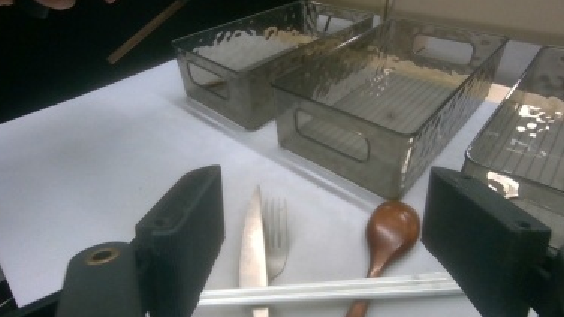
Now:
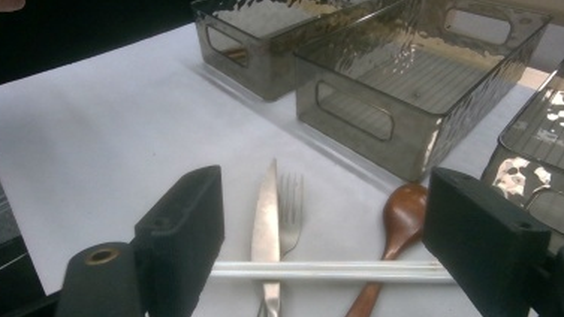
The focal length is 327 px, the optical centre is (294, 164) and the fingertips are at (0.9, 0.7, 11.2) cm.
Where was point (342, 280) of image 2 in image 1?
[330, 300]
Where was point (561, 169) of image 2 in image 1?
[527, 179]
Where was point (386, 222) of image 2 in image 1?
[369, 239]
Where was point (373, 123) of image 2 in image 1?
[351, 146]
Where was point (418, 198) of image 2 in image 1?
[398, 214]
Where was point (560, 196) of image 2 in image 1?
[529, 204]
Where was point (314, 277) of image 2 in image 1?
[303, 298]
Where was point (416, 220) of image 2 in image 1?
[398, 236]
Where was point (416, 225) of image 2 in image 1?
[398, 240]
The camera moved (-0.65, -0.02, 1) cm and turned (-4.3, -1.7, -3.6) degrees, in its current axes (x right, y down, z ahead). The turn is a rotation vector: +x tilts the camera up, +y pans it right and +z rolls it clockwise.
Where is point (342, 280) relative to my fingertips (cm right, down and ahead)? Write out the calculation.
Match in image 1: (330, 300)
Lens distortion: small
Corrected for the turn = (330, 300) rotated by (4.3, 1.7, 3.6) degrees = (331, 275)
Parallax in x = 331 - 342 = -11 px
Pixels from centre = 331 - 294 = 37 px
Depth = (focal length · move right - pixels from centre · move ahead) / parallax = (327 · (-0.65) - 37 · 1) / (-11) = (-212.55 - 37) / (-11) = -249.55 / (-11) = 22.7 cm
Right of the camera = (x - centre x) · depth / focal length = (342 - 294) · 22.7 / 327 = 3.3 cm
Down from the camera = (y - centre y) · depth / focal length = (280 - 164) · 22.7 / 327 = 8.1 cm
Offset = (right, down, depth) - fingertips = (3.3, 8.1, 22.7) - (0.9, 0.7, 11.2) = (2.4, 7.4, 11.5) cm
Would the fingertips close on that exact spot? no
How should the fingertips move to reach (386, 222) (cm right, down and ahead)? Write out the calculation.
Match in image 1: (369, 239)
Lens distortion: small
Corrected for the turn = (369, 239) rotated by (4.3, 1.7, 3.6) degrees = (374, 219)
Parallax in x = 374 - 386 = -12 px
Pixels from centre = 374 - 294 = 80 px
Depth = (focal length · move right - pixels from centre · move ahead) / parallax = (327 · (-0.65) - 80 · 1) / (-12) = (-212.55 - 80) / (-12) = -292.55 / (-12) = 24.4 cm
Right of the camera = (x - centre x) · depth / focal length = (386 - 294) · 24.4 / 327 = 6.9 cm
Down from the camera = (y - centre y) · depth / focal length = (222 - 164) · 24.4 / 327 = 4.3 cm
Offset = (right, down, depth) - fingertips = (6.9, 4.3, 24.4) - (0.9, 0.7, 11.2) = (6.0, 3.6, 13.2) cm
Would the fingertips close on that exact spot? no
